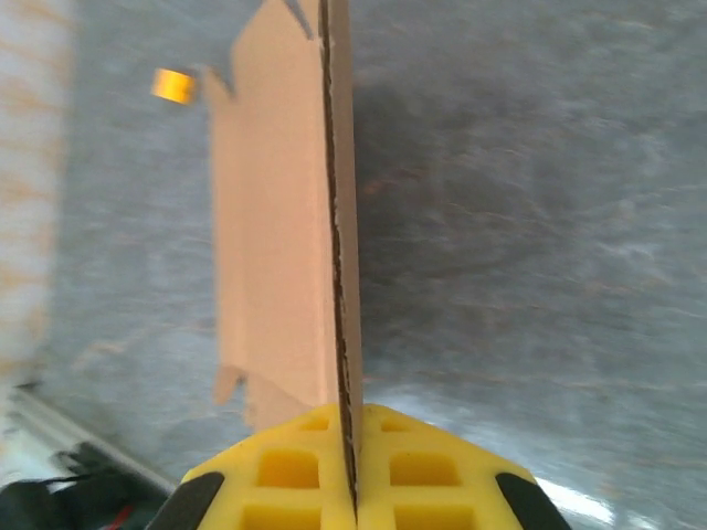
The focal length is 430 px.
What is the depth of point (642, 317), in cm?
28.1
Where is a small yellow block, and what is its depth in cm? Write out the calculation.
Location: (172, 85)
Edge pixels: (170, 99), (177, 71)
Span in the image = √((177 - 170)² + (99 - 71)²) = 29 px
True span ≈ 3.3 cm
Distance from the camera = focal length · true span / span in the image = 430 · 3.3 / 29 = 48.9 cm
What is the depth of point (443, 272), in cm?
34.9
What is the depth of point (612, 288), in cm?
29.0
